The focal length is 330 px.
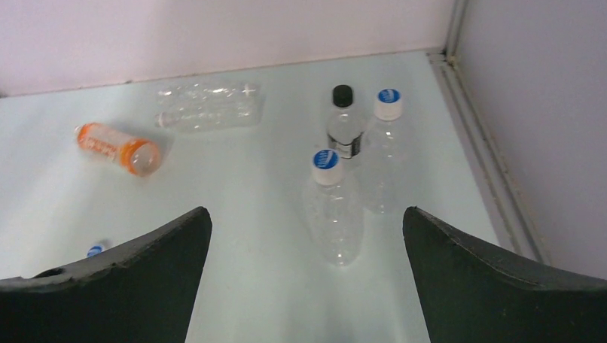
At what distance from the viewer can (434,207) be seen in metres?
0.493

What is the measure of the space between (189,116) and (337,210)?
17.08 inches

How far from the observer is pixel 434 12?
702mm

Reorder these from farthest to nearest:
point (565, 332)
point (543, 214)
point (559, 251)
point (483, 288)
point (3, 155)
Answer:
point (3, 155), point (543, 214), point (559, 251), point (483, 288), point (565, 332)

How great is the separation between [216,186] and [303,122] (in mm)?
208

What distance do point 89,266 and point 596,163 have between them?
0.491 m

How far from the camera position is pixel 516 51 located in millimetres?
510

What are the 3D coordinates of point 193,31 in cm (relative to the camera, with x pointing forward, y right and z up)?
(73.8, -24.9, 31.9)

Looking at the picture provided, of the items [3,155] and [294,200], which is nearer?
[294,200]

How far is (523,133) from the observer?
508 mm

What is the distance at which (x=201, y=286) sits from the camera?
46.8 cm

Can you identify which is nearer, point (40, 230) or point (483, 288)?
point (483, 288)

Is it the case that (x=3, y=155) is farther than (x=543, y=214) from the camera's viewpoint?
Yes

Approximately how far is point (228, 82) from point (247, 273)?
0.435m

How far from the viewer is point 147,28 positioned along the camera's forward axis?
2.412ft

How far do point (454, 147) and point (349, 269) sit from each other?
0.937ft

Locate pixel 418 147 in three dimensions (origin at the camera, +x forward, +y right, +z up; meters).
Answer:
(0.569, 0.202, 0.042)

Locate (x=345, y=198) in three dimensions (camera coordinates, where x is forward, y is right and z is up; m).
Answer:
(0.337, 0.043, -0.028)

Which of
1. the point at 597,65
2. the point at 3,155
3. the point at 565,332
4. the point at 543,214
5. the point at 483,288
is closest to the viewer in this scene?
the point at 565,332

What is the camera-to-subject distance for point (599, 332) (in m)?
0.052

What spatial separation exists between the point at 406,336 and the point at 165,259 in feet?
1.242

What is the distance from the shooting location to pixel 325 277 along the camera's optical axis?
1.483 ft

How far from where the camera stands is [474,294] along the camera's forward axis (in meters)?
0.084
